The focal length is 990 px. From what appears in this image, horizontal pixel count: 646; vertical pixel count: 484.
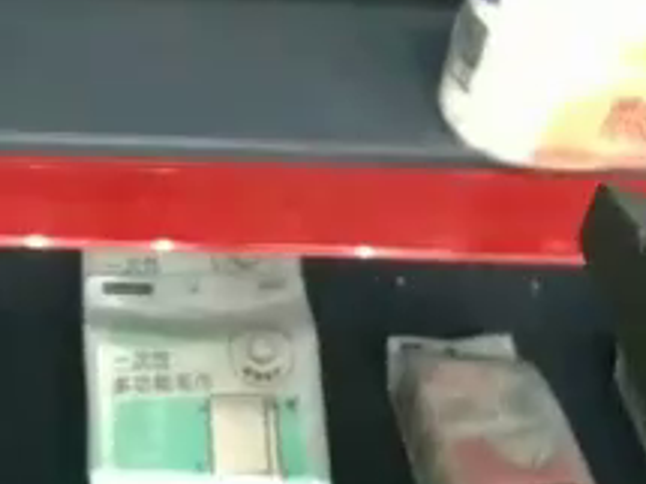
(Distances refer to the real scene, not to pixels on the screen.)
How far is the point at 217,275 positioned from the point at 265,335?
6.1 centimetres

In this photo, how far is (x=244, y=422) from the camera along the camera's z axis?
27.36 inches

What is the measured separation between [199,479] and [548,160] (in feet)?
1.152

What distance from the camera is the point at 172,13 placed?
1.638 feet

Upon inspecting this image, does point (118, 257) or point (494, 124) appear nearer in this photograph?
point (494, 124)

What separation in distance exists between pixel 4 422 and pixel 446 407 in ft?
1.122

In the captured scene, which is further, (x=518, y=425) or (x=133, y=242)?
(x=518, y=425)

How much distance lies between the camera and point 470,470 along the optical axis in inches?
30.09

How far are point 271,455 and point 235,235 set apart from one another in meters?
0.311

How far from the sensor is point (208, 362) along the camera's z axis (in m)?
0.701

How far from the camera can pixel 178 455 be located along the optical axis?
674mm

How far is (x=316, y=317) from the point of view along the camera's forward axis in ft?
2.898

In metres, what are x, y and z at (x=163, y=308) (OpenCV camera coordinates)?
(-0.115, 0.048, 0.714)

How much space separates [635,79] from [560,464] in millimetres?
427

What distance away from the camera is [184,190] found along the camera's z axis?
0.413 meters

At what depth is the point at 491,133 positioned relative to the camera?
1.449 ft

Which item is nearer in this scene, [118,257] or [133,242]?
[133,242]

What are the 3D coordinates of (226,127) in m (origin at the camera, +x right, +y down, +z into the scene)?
(-0.041, -0.049, 0.426)

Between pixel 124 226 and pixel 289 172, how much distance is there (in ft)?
0.240

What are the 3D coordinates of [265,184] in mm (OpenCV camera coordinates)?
(-24, -24, 421)

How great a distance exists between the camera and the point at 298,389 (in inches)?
28.13
